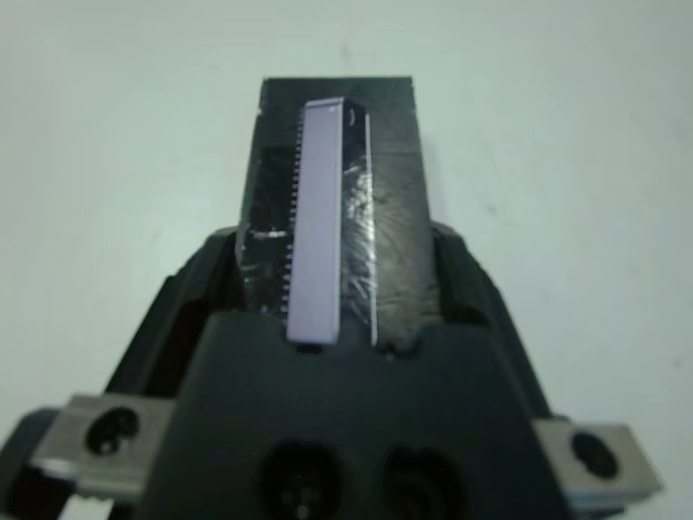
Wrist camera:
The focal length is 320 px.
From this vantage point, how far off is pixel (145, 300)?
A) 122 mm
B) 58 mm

A) 122 mm

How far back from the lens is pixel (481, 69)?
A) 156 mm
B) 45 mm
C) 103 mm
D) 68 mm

A) 156 mm

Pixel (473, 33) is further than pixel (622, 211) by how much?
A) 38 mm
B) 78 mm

A) 38 mm

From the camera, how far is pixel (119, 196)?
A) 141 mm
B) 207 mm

A) 141 mm

